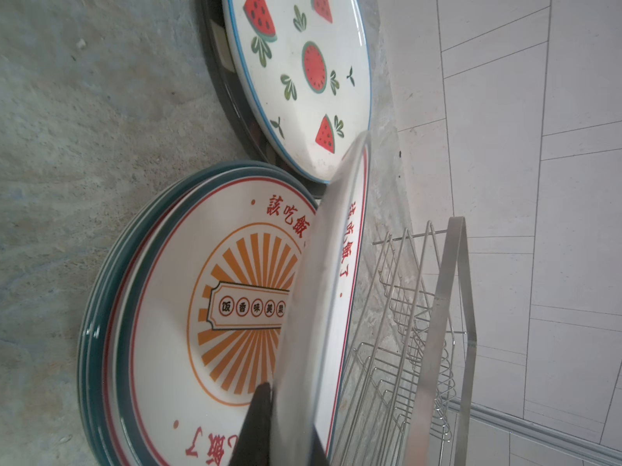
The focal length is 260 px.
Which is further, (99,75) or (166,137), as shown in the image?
(166,137)

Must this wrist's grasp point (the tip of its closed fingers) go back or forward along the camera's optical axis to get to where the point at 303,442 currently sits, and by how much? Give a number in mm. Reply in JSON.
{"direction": "back", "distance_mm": 27}

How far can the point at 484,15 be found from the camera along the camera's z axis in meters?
0.436

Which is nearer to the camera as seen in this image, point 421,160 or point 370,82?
point 370,82

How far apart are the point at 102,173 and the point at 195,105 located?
0.073 m

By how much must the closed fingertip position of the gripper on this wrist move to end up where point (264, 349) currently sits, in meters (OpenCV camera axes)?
(-0.018, 0.019, 0.081)

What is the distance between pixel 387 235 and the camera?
0.448m

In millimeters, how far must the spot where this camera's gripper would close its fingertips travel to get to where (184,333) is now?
60

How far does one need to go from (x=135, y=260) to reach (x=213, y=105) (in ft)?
0.402

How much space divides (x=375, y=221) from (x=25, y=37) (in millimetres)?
399

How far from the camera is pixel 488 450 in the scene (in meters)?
0.759

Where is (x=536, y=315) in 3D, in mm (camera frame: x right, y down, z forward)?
(476, 168, 627)

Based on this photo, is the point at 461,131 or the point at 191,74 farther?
the point at 461,131

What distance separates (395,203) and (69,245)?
0.481m

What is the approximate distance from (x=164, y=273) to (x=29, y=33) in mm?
113

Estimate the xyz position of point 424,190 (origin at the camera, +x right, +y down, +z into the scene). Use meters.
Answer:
(0.232, -0.081, 0.597)

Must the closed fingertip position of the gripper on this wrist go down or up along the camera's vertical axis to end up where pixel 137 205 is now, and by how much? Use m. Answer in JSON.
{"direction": "up", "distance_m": 0.071}

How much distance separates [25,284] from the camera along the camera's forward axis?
0.094m

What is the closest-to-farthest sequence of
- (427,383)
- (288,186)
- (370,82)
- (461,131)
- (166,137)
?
(166,137) → (288,186) → (427,383) → (370,82) → (461,131)

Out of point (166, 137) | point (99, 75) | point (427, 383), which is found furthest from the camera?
point (427, 383)

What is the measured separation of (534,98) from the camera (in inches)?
18.07

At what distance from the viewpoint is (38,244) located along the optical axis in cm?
9.8

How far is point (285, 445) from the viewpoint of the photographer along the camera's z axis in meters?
0.062

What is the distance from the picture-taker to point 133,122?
13.4cm

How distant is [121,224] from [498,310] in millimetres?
770

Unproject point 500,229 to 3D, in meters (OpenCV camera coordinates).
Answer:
(0.366, -0.003, 0.573)

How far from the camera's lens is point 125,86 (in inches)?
5.17
